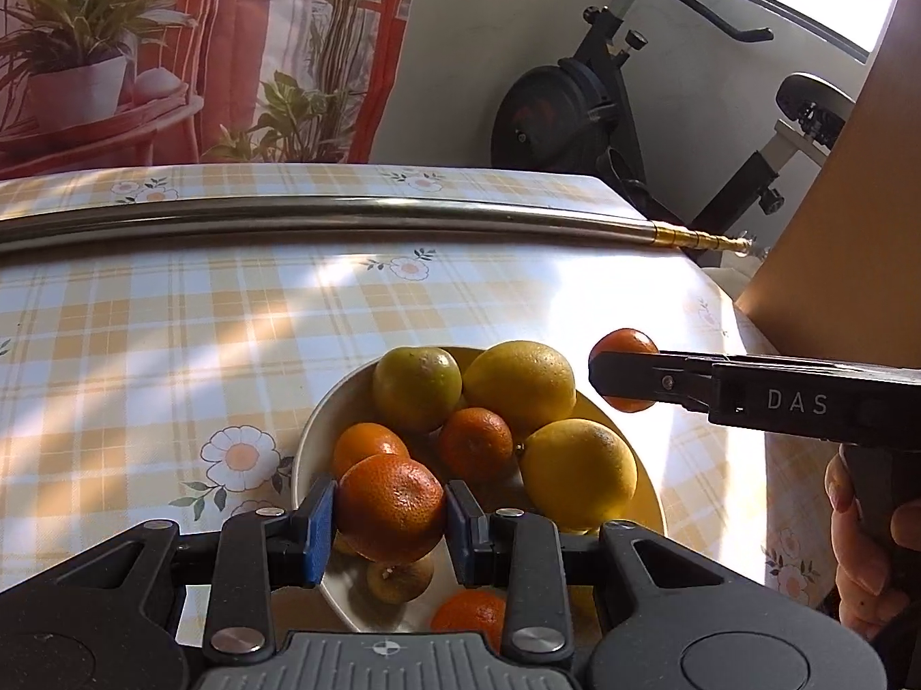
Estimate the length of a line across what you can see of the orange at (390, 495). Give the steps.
Actual size ≈ 3.1 cm
Endpoints: (390, 453), (390, 563)
Size in pixels = 563 − 453 = 110 px
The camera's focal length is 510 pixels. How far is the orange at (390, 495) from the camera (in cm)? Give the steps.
Depth = focal length × actual size ÷ size in pixels = 510 × 3.1 ÷ 110 = 14.4 cm
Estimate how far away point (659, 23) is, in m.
1.04
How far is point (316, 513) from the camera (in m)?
0.12
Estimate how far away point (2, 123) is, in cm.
42.7
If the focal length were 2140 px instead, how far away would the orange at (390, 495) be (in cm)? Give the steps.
Depth = focal length × actual size ÷ size in pixels = 2140 × 3.1 ÷ 110 = 60.3 cm
